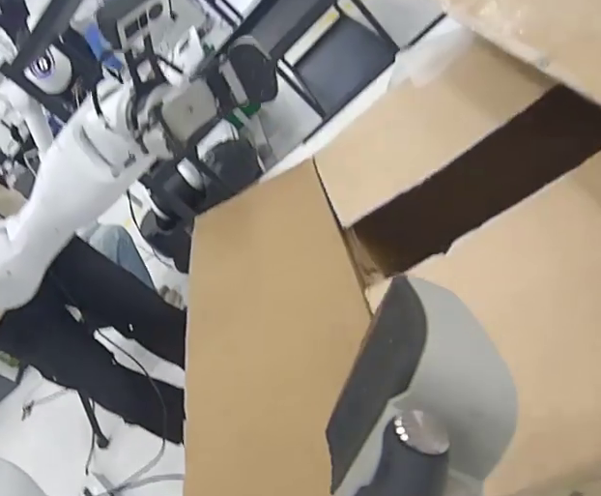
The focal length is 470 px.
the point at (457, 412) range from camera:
0.081 m
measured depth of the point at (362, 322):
0.258 m
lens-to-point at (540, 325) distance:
0.211 m
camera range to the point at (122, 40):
0.402 m
